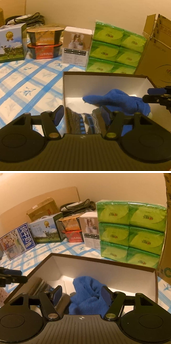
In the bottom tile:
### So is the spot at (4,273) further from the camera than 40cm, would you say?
no

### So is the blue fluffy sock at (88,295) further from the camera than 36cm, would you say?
no

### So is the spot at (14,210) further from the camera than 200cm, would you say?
no

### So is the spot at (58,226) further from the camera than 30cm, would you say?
yes

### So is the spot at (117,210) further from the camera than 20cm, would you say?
yes

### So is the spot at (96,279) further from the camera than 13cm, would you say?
yes

